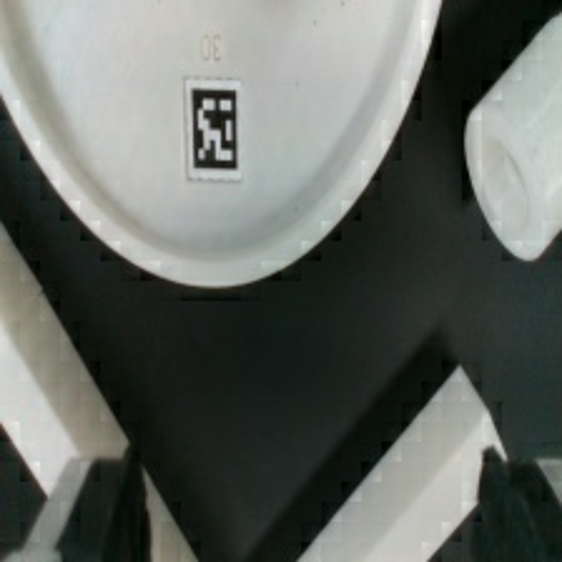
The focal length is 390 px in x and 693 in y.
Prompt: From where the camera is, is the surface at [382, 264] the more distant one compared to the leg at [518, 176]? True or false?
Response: True.

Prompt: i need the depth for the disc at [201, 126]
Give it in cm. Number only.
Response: 17.8

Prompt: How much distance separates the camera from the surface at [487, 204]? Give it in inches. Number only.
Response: 7.3

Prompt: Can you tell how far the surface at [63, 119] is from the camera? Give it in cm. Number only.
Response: 16.5

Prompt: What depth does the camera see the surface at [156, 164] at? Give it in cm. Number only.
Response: 18.0

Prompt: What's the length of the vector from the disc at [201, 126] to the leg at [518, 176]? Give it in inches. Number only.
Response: 5.4

